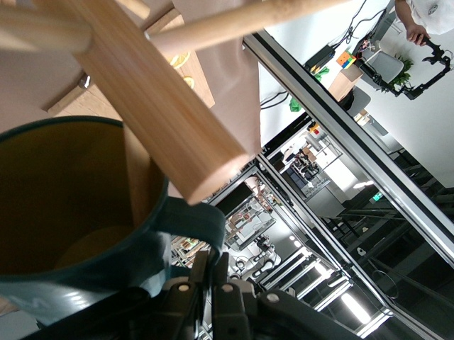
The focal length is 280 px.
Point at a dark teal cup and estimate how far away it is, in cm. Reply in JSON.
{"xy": [73, 251], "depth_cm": 17.4}
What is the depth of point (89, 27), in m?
0.087
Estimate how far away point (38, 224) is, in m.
0.155
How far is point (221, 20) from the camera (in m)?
0.097
